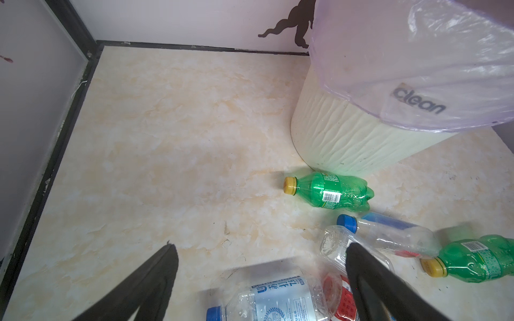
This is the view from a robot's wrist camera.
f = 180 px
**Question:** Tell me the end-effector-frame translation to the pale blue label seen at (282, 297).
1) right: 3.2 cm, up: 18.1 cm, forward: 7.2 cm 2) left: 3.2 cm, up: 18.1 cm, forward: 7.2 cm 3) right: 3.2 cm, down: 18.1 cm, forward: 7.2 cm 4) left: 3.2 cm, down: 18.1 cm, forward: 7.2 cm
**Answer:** 3)

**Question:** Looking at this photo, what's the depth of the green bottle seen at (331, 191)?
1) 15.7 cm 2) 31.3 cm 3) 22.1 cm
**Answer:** 2)

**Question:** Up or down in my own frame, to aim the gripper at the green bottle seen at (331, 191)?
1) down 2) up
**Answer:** 1)

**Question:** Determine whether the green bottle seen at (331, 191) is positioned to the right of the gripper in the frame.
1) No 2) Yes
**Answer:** 2)

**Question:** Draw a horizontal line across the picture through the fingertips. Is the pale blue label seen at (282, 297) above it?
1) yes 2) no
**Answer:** 2)

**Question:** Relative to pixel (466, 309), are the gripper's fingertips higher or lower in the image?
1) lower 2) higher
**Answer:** 2)

